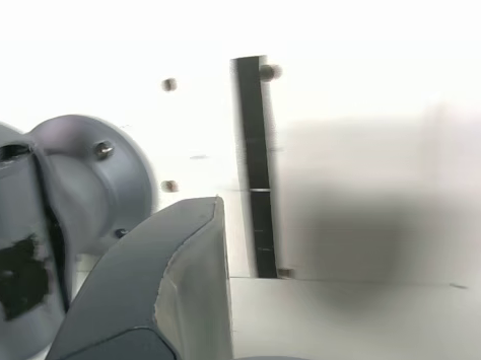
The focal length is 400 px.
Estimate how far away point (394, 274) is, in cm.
26.6
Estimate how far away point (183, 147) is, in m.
0.261
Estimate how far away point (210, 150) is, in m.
0.258
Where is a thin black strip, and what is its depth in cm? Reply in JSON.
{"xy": [248, 77], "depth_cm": 23.2}
